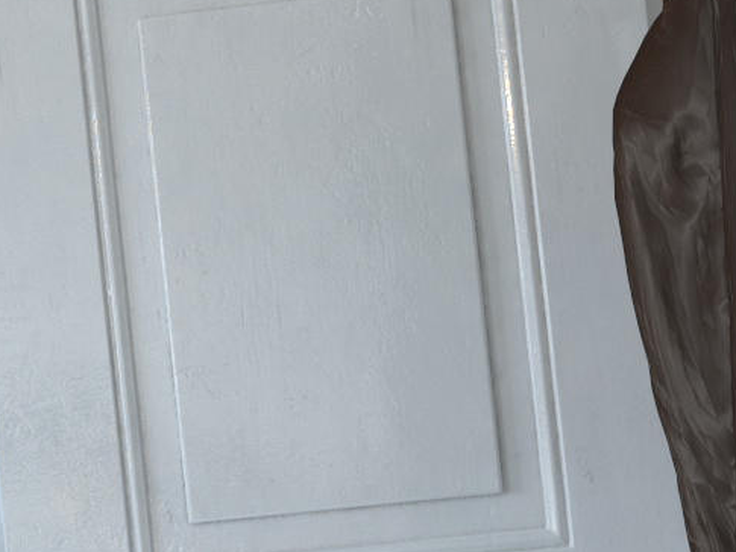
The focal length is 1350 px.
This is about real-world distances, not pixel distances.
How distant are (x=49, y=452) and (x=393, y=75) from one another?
49 cm

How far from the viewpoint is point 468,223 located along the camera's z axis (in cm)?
130

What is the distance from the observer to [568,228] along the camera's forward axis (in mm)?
1296

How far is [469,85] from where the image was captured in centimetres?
131

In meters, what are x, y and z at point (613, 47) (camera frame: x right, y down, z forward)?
(0.23, -0.22, 1.31)

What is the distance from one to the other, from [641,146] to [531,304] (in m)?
0.32

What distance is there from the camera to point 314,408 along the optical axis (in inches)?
50.6

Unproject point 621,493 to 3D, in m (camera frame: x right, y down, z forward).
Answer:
(0.24, 0.21, 1.28)

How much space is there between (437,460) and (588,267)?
232 millimetres

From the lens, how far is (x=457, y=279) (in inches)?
50.9

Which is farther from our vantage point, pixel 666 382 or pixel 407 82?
pixel 407 82

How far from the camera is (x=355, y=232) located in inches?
51.0

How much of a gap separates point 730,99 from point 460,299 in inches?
15.3

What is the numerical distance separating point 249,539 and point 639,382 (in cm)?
40

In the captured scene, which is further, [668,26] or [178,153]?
[178,153]

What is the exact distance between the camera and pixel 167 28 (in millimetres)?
1308

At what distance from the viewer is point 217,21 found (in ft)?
4.29

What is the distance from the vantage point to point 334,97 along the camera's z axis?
130cm

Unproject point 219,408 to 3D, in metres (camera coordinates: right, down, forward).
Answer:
(-0.14, 0.13, 1.28)

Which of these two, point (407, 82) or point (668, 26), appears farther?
point (407, 82)

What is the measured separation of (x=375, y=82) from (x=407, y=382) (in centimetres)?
29
